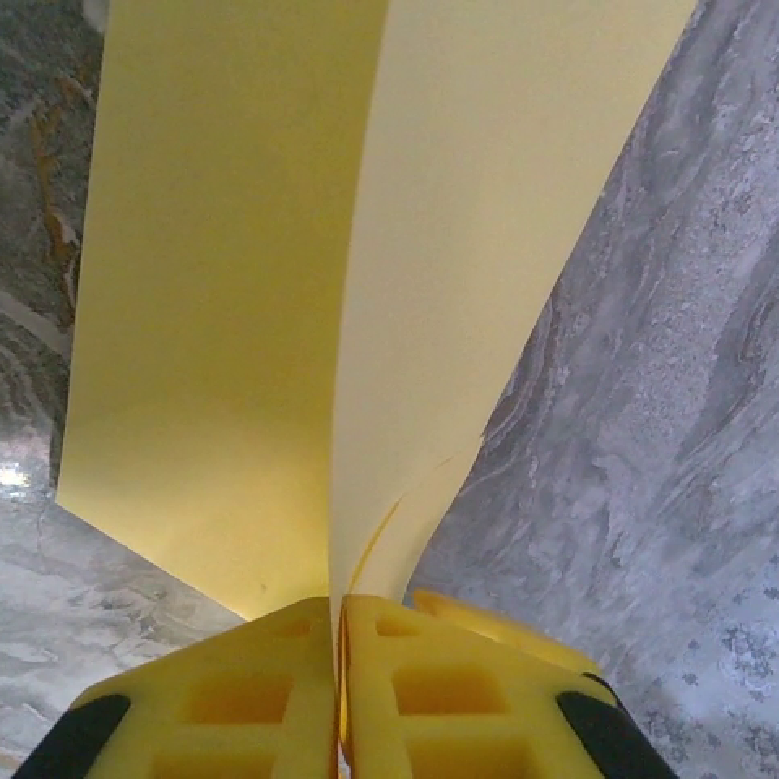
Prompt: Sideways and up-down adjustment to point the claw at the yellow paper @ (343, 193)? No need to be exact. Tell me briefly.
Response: 0mm right and 59mm up, then it's aligned.

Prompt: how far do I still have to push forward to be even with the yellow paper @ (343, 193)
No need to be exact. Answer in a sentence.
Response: I'd say 15mm.

